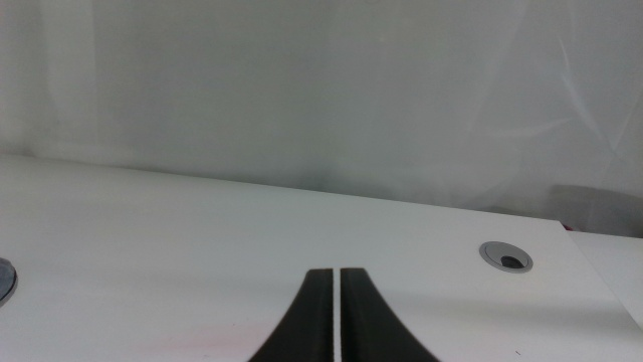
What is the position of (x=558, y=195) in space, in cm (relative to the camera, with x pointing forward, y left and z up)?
(65.8, -35.1, -1.8)

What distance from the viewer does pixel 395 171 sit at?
0.623m

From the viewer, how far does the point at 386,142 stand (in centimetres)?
60.1

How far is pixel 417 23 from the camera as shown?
0.532 meters

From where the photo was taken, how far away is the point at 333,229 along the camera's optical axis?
0.523 metres

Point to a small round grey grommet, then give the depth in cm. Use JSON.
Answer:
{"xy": [506, 257], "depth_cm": 51.4}

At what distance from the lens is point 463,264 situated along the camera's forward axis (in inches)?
19.29

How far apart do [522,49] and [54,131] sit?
58.8 cm

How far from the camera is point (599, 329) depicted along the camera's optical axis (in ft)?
1.386

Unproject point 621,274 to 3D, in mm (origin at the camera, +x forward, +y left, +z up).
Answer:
(540, -364, -108)

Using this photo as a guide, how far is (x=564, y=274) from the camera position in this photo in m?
0.501

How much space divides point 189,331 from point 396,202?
0.335 meters

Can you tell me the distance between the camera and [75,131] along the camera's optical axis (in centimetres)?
57.3

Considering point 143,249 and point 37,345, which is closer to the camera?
point 37,345

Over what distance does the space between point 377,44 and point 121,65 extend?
0.303m

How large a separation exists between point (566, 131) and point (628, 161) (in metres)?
0.114

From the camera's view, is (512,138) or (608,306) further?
(512,138)

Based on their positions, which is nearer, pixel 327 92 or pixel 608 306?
pixel 608 306
